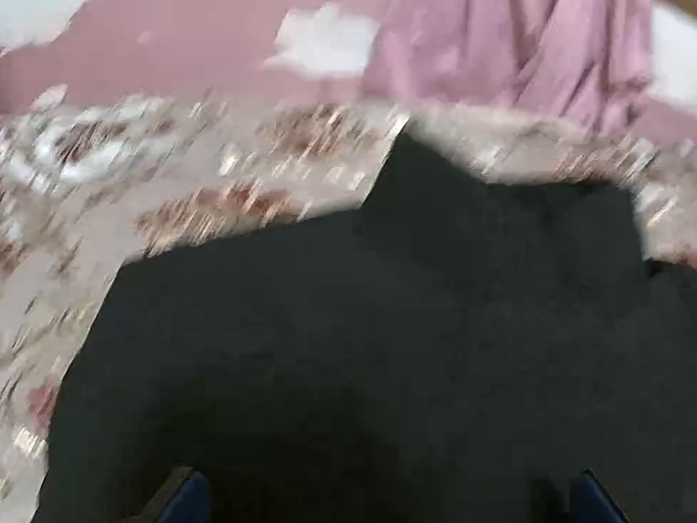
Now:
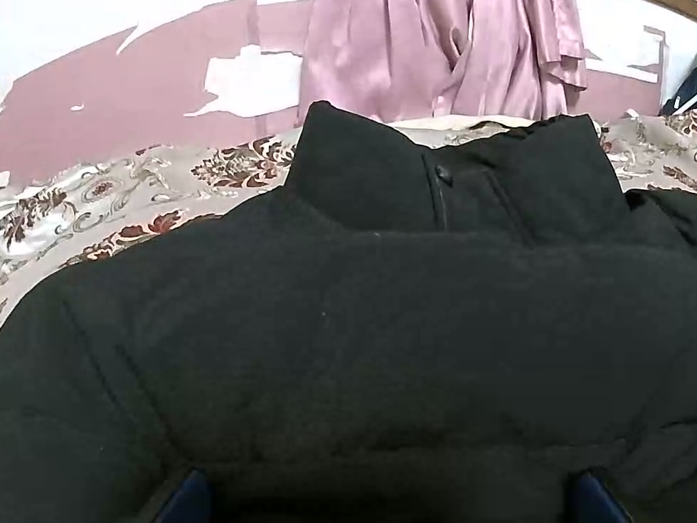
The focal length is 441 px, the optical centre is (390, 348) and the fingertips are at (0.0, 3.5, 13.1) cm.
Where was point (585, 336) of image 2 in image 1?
[588, 408]
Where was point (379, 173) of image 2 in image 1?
[443, 207]
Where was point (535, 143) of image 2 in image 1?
[581, 210]
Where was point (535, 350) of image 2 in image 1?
[549, 412]
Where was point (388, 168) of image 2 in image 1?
[452, 204]
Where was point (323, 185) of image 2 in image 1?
[395, 210]
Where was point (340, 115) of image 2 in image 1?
[420, 148]
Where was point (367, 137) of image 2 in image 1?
[439, 173]
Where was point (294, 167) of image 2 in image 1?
[374, 189]
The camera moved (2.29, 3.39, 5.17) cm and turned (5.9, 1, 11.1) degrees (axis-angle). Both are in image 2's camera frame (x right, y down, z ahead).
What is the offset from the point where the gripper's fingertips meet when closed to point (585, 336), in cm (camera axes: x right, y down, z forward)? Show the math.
Match in image 1: (588, 408)
Lens distortion: large, but it mostly cancels out here
With the camera's turn undone = (588, 408) rotated by (-5.9, -1, -11.1) degrees = (594, 415)
Disparity in y = 415 - 336 = 79 px
Pixels from centre = 415 - 348 = 67 px
Depth = (focal length * move down - pixels from centre * move ahead) / disparity = (441 * 3.39 - 67 * 5.17) / 79 = (1494.99 - 346.39) / 79 = 1148.6 / 79 = 14.5 cm
Right of the camera ≈ 6.9 cm
Down from the camera ≈ -0.4 cm
From the fingertips = (right, down, depth) - fingertips = (6.9, -0.4, 14.5) - (0.0, 3.5, 13.1) = (6.9, -3.9, 1.4) cm
Between the fingers? no
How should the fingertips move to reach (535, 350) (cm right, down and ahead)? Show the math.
Match in image 1: (549, 412)
Lens distortion: small
With the camera's turn undone = (549, 412) rotated by (-5.9, -1, -11.1) degrees = (557, 427)
Disparity in y = 427 - 350 = 77 px
Pixels from centre = 427 - 348 = 79 px
Depth = (focal length * move down - pixels from centre * move ahead) / disparity = (441 * 3.39 - 79 * 5.17) / 77 = (1494.99 - 408.43) / 77 = 1086.56 / 77 = 14.1 cm
Right of the camera ≈ 4.8 cm
Down from the camera ≈ 0.1 cm
From the fingertips = (right, down, depth) - fingertips = (4.8, 0.1, 14.1) - (0.0, 3.5, 13.1) = (4.8, -3.4, 1.0) cm
Between the fingers? no
